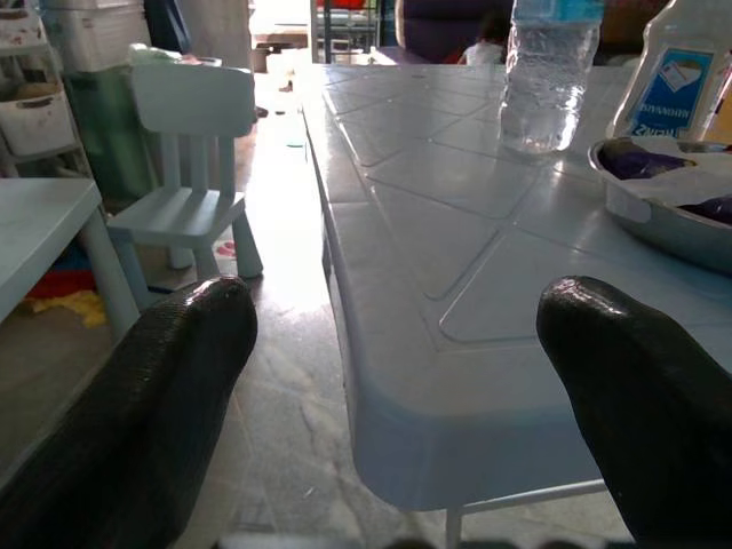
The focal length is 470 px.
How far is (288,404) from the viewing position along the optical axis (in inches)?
42.27

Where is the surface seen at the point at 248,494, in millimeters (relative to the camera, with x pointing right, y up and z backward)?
(-230, -421, -894)

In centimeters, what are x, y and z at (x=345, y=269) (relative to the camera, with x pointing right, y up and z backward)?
(-1.0, 0.3, -21.2)

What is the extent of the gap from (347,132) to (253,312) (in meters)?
0.349

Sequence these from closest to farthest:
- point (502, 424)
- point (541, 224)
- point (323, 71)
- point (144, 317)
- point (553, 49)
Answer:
point (144, 317) → point (502, 424) → point (541, 224) → point (553, 49) → point (323, 71)

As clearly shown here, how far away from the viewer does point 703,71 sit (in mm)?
331

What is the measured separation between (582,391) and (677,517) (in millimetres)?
26

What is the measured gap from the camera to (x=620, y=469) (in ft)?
0.250

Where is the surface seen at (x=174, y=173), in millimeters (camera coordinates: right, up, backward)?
(-575, 305, -1380)

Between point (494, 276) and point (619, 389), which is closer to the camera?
point (619, 389)

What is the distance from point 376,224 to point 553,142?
8.15 inches

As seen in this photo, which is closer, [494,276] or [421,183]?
[494,276]

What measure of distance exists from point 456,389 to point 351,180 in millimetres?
201

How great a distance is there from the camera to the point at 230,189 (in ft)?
4.479

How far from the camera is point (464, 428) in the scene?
0.461ft

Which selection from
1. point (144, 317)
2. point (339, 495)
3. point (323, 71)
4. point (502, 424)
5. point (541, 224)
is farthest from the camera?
point (339, 495)

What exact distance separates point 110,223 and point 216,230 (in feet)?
0.872

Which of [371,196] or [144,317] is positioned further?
[371,196]

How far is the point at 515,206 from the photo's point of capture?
290mm

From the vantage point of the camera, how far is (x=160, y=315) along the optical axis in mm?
75

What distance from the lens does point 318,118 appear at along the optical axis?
474 mm

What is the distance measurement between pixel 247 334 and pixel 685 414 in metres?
0.080

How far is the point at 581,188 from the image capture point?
1.055ft
